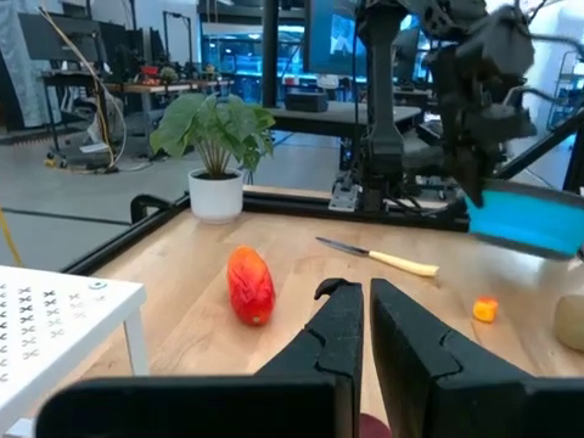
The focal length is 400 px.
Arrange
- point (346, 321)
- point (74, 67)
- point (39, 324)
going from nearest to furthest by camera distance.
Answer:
point (346, 321)
point (39, 324)
point (74, 67)

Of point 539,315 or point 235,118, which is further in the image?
point 235,118

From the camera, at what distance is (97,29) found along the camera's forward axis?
4.103 metres

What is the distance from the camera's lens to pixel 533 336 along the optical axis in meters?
0.422

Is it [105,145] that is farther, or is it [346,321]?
[105,145]

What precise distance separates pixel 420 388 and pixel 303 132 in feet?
3.953

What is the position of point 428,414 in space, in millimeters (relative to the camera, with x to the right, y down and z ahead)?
(21, 31, 59)

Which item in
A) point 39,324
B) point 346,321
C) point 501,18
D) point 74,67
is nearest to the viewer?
point 346,321

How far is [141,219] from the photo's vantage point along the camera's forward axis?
0.748m

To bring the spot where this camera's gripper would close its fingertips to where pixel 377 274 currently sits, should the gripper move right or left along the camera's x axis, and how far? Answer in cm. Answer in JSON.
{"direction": "right", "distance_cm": 10.3}

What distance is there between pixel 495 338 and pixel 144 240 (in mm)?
523

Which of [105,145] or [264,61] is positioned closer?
[264,61]

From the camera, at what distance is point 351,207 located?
76.5 cm

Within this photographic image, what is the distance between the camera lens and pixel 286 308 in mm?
474

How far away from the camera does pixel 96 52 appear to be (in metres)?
4.159

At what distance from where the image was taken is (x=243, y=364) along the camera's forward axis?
0.382m

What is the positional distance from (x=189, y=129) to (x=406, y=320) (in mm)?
576

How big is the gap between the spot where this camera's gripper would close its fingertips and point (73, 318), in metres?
0.177

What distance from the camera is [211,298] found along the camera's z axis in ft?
1.614

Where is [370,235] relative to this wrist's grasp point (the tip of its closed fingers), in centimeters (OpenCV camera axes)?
(12.0, 0.9, 58.4)

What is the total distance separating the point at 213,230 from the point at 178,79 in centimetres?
484.9

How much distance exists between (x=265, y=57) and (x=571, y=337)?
44.31 inches

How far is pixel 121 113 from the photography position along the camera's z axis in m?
4.567

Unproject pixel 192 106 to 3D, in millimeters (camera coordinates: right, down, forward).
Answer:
(-150, -172, 617)

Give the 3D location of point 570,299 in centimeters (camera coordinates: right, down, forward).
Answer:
(31.4, 9.2, 41.6)

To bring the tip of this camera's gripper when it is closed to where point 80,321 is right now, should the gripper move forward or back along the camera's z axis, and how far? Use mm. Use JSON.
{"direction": "forward", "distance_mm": 107}
